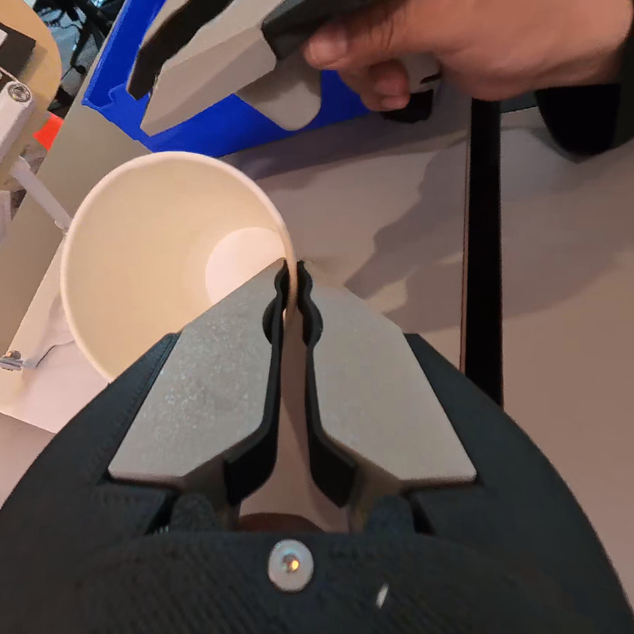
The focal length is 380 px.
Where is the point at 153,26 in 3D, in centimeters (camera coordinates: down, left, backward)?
(-12.0, 6.8, -14.8)

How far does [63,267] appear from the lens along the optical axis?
13.5 cm

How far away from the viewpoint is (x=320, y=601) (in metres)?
0.049

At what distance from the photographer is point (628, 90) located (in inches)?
7.20

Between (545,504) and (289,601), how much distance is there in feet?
0.140

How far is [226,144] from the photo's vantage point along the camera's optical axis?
0.350m

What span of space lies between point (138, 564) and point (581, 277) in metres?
0.233

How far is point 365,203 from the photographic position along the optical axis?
28.1 cm

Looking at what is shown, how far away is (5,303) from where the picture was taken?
1.406ft

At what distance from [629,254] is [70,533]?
254 mm

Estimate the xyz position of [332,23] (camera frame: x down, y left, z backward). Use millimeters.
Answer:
(-108, -5, -136)

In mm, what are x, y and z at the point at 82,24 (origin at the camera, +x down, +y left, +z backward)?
(-2106, 1692, -2540)

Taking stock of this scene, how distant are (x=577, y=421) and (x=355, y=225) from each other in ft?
0.566

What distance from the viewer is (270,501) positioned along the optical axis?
230mm

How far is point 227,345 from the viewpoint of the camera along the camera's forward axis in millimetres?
90

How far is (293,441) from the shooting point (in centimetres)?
23.8

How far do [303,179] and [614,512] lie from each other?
27.7 cm

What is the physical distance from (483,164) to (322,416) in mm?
244
